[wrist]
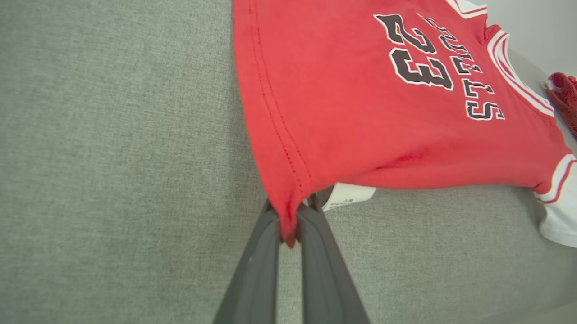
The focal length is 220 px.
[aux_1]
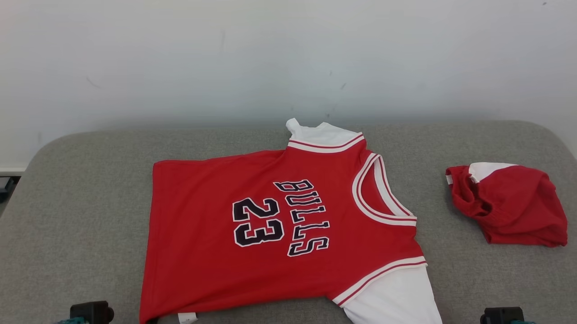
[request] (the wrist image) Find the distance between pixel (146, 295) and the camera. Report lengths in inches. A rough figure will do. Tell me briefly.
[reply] 4 inches from the camera.
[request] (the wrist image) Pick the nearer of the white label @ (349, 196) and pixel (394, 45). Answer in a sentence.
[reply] It looks like the white label @ (349, 196) is nearer.
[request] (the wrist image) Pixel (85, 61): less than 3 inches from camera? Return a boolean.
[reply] False
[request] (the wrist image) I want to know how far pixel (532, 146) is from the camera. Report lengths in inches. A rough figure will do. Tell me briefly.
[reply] Maybe 8 inches.
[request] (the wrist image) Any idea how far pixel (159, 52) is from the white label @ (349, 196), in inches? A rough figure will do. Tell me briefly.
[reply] Approximately 5 inches.
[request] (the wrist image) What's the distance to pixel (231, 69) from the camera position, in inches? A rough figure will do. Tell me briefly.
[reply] Approximately 5 inches.
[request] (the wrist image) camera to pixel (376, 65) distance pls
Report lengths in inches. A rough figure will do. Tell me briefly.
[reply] 7 inches, roughly.
